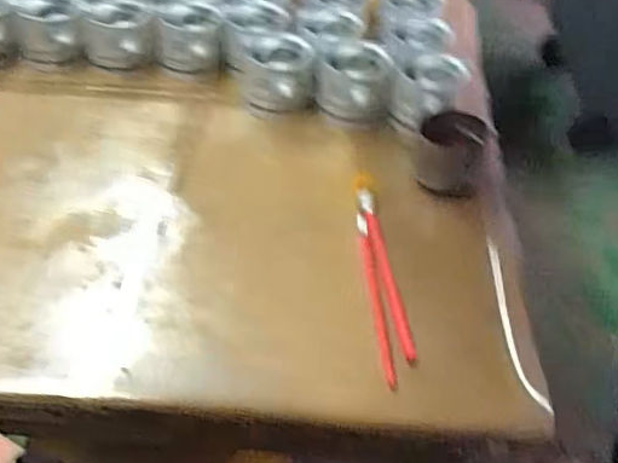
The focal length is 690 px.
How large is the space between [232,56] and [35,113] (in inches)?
12.98

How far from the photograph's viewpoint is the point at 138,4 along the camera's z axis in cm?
117.0

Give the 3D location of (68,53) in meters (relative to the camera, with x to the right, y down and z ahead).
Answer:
(-0.410, -0.303, 1.170)

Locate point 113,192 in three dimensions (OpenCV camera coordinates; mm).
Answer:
(-267, -53, 940)

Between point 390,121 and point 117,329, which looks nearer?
point 117,329

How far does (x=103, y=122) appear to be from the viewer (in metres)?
1.08

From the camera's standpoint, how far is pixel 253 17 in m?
1.16

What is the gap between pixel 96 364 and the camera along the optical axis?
735 mm

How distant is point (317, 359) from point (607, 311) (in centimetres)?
133.9

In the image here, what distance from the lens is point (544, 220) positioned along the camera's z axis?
2.04 metres

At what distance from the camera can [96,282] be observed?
2.686 feet

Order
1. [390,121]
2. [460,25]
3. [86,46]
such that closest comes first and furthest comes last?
1. [390,121]
2. [86,46]
3. [460,25]

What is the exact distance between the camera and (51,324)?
772 millimetres

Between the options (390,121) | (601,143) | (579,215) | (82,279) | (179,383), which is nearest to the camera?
(179,383)

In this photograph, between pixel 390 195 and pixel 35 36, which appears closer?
pixel 390 195

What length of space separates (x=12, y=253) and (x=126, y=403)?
0.27 m

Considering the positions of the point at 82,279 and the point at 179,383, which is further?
the point at 82,279

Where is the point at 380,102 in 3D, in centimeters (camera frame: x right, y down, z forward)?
(10.8, -19.5, 102.8)

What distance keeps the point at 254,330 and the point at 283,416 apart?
112 mm

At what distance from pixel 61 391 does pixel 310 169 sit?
46.1cm

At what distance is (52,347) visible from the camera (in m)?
0.75

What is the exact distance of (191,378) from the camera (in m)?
0.72

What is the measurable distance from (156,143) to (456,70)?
482 mm
